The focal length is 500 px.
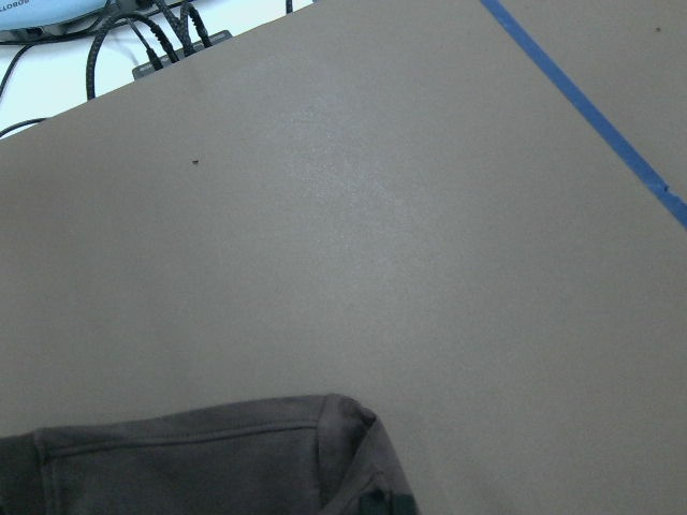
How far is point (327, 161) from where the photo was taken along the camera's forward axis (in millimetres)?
287

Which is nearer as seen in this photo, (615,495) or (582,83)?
(615,495)

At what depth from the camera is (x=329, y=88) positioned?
0.309m

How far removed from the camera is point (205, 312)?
25.4 cm

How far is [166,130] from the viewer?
0.991 feet

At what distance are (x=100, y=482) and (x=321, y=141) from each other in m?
0.208

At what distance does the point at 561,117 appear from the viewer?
289mm

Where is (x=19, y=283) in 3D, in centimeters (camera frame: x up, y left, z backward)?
(-1.5, 17.5, -26.6)

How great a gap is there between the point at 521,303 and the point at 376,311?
0.236 ft

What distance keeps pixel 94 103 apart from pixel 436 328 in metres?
0.252

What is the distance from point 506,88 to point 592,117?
2.05 inches

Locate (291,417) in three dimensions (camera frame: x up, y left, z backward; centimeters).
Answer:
(-7.5, 2.5, -23.0)

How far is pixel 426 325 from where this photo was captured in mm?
244

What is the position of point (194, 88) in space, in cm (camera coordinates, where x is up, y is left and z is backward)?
(10.6, 9.5, -31.4)

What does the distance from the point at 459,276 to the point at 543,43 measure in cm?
17.0

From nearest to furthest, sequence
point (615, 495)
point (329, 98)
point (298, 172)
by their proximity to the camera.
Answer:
point (615, 495), point (298, 172), point (329, 98)

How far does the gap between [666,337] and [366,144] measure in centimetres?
18.3

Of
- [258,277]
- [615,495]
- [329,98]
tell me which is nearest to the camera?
[615,495]

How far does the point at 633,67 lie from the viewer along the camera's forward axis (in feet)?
0.987

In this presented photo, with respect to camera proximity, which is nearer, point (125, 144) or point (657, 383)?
point (657, 383)

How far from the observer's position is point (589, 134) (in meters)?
0.283

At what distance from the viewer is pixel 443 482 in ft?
0.708

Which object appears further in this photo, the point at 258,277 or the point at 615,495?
the point at 258,277
